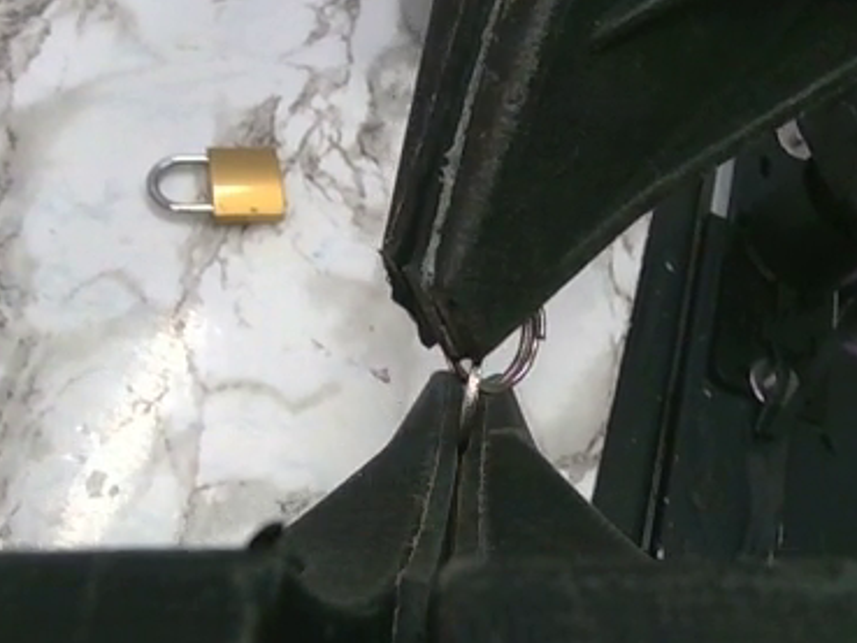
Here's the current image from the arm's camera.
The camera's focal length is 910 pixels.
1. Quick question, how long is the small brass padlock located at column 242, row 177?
0.058 metres or so.
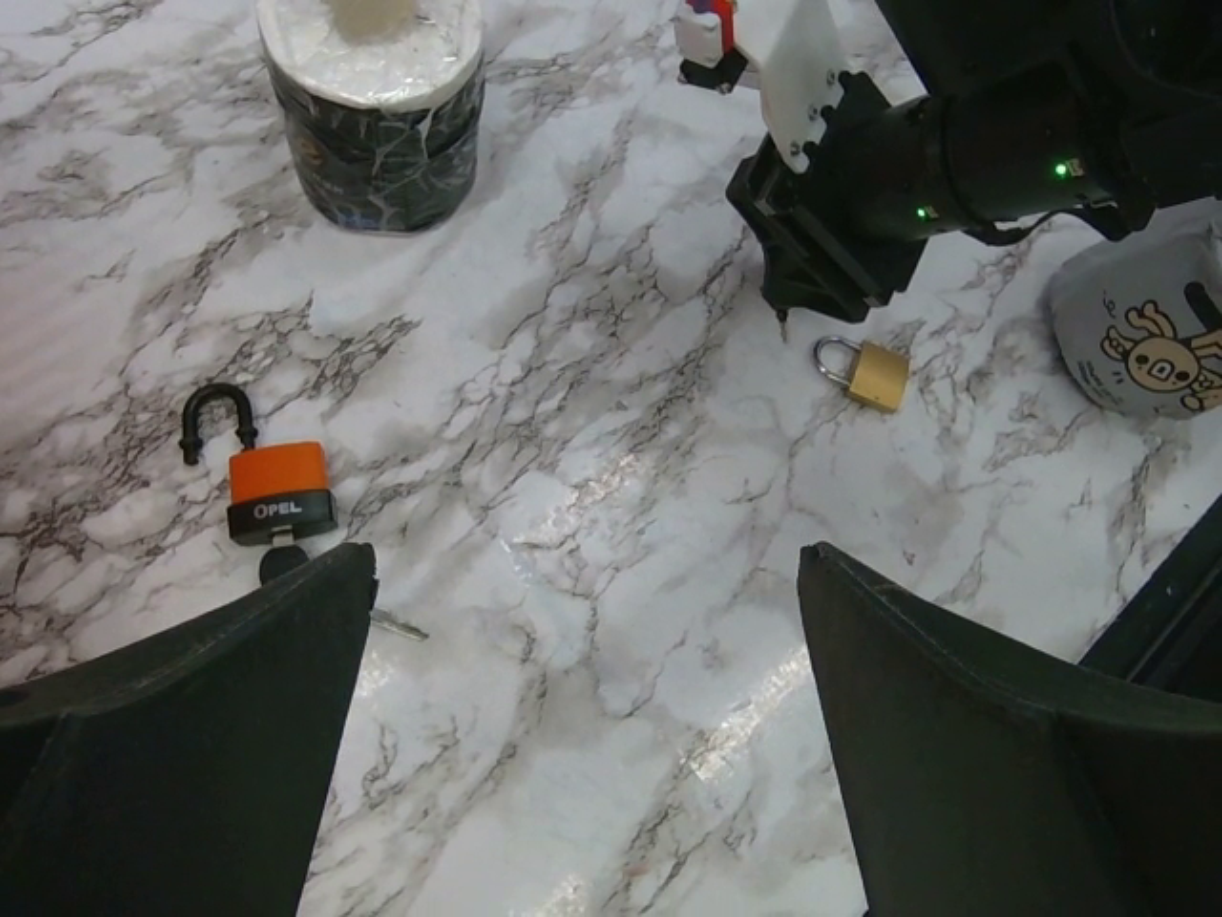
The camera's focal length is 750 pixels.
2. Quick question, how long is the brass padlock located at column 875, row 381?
0.055 metres or so.
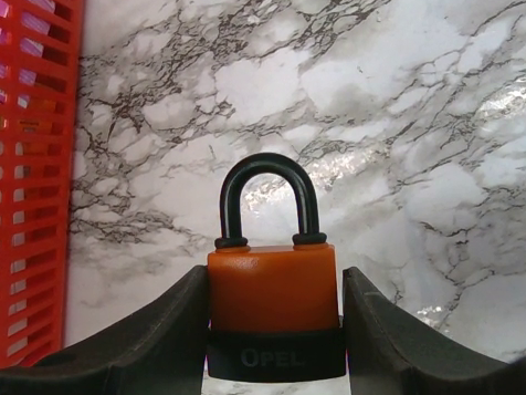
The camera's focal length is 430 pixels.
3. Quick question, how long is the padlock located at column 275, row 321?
0.071 metres or so.
